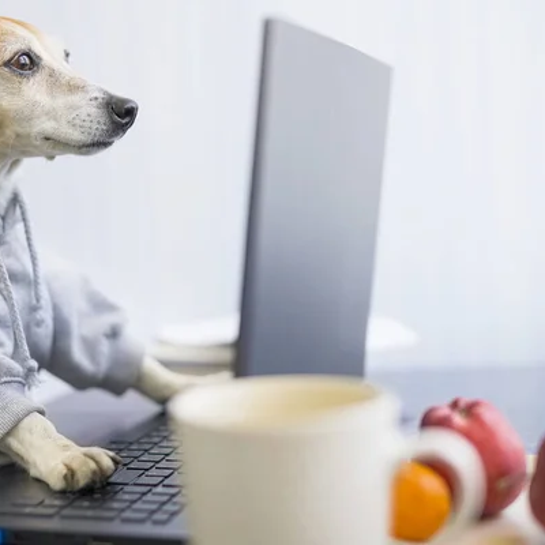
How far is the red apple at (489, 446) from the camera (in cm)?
86.9
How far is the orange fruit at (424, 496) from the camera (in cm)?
80.3
